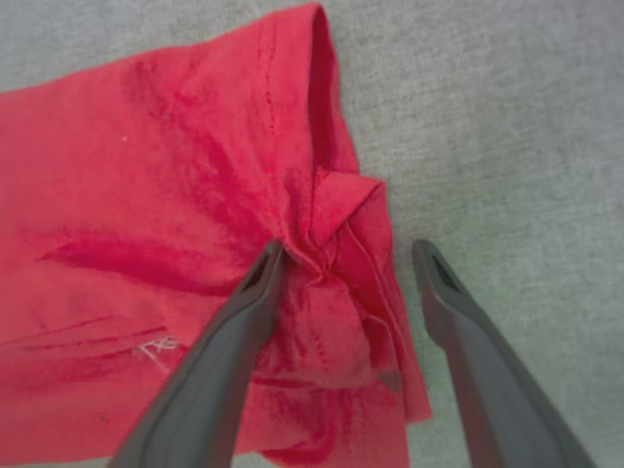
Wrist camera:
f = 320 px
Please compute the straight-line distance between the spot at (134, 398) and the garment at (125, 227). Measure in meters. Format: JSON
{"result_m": 0.062}
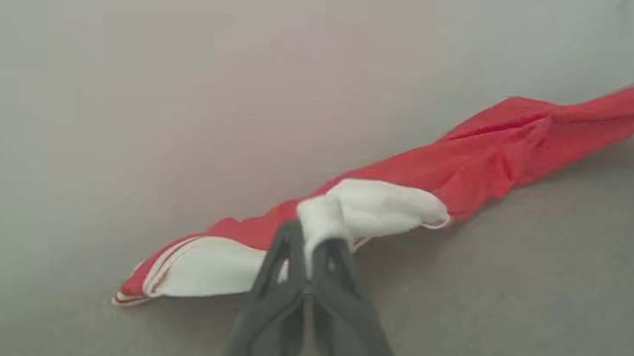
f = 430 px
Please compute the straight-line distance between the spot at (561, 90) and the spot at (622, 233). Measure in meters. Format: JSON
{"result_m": 0.394}
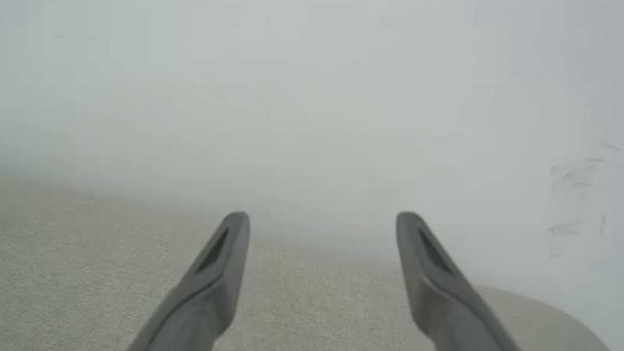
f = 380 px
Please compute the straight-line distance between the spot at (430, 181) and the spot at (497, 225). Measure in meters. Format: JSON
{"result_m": 0.138}
